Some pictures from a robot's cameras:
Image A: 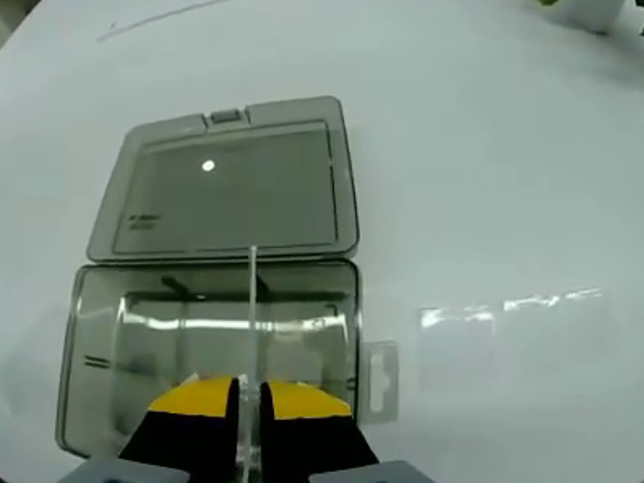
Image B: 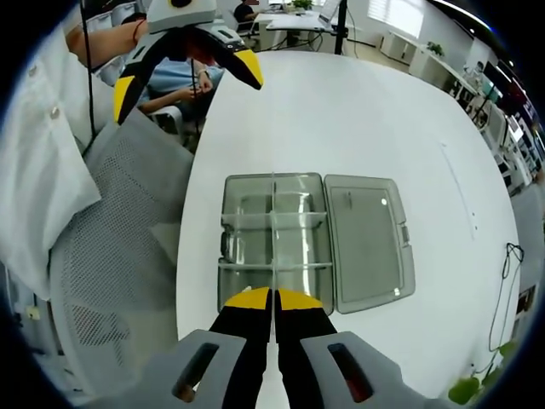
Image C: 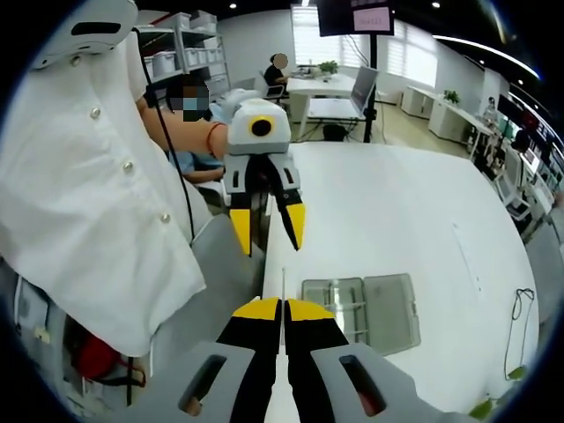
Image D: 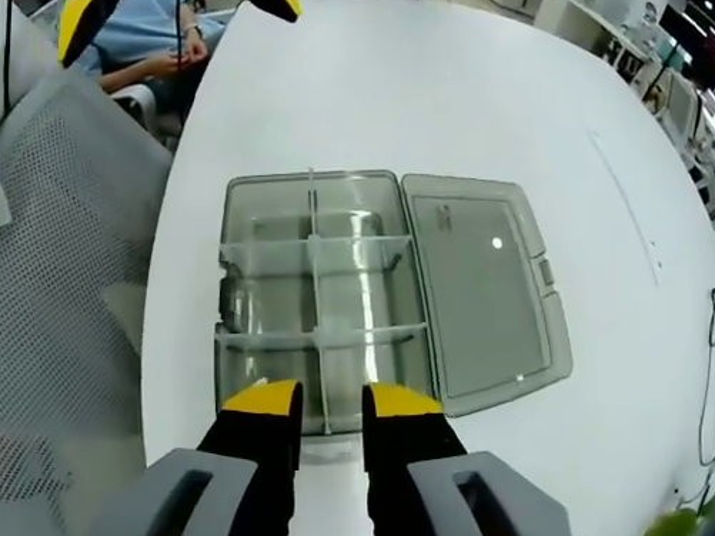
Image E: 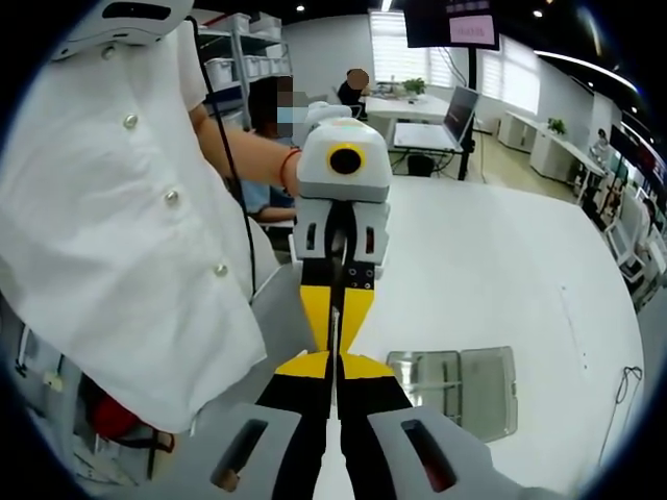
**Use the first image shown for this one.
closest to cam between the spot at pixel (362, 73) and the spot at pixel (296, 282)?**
The spot at pixel (296, 282).

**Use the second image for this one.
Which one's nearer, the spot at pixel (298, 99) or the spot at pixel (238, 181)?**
The spot at pixel (238, 181).

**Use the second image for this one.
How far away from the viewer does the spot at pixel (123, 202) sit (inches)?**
7.0 inches.

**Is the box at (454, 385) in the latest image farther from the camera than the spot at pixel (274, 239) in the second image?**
Yes.

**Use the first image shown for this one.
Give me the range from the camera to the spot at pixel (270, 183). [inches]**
7.9 inches.

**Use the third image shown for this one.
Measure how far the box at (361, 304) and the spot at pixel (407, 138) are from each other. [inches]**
123.3 inches.

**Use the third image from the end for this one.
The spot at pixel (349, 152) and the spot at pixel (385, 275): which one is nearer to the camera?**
The spot at pixel (385, 275).

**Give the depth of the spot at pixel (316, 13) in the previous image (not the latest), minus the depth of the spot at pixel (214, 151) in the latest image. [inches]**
5.5 inches.

